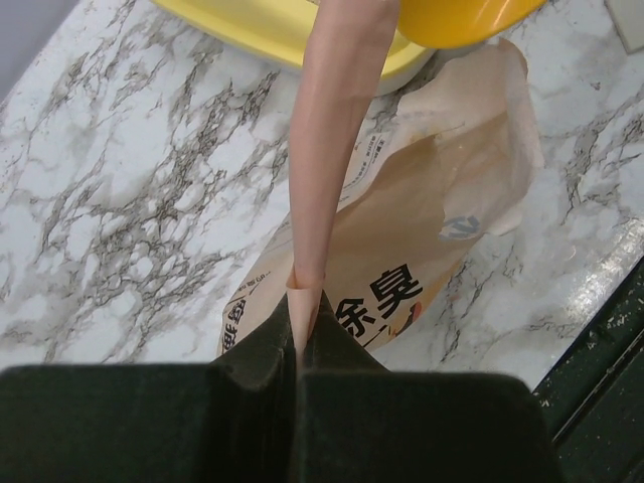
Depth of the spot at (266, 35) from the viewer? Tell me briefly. From the lens, the spot at (266, 35) is about 0.329 m away.
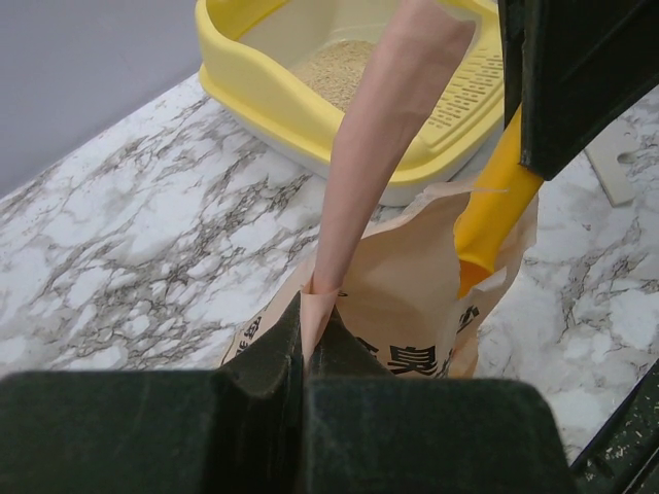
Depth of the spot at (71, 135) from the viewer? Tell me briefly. From the lens, the spot at (71, 135) is about 0.609 m away.
